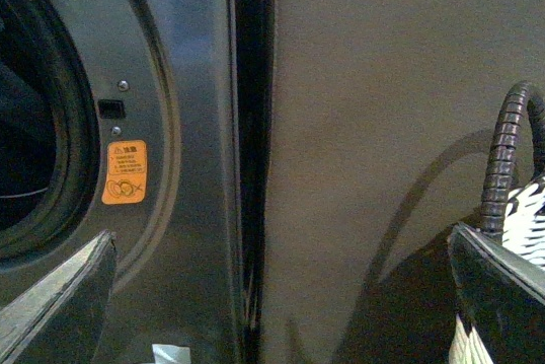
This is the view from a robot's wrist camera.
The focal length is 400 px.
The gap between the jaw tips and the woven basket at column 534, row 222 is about 269 millimetres.
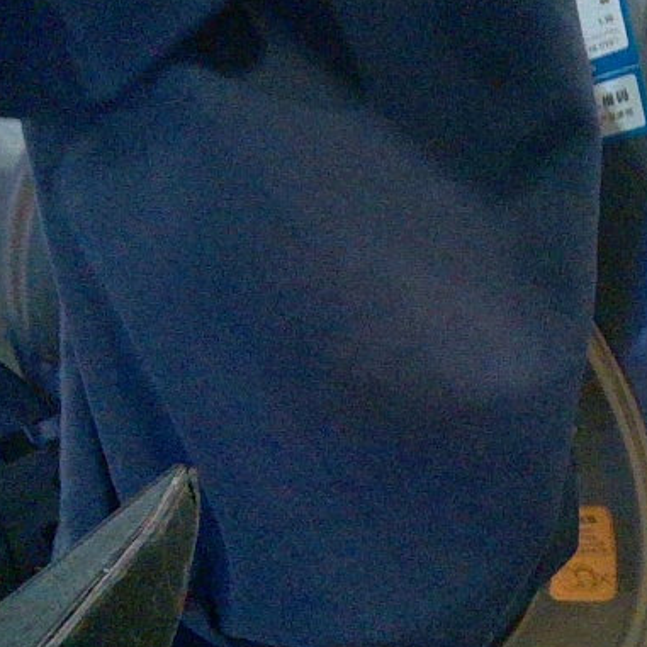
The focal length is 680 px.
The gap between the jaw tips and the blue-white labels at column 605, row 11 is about 200 millimetres.
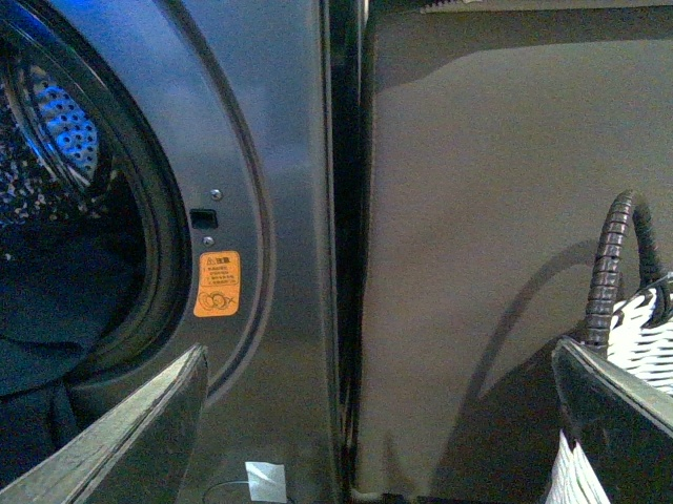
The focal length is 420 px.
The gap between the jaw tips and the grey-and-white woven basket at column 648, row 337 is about 278 millimetres.
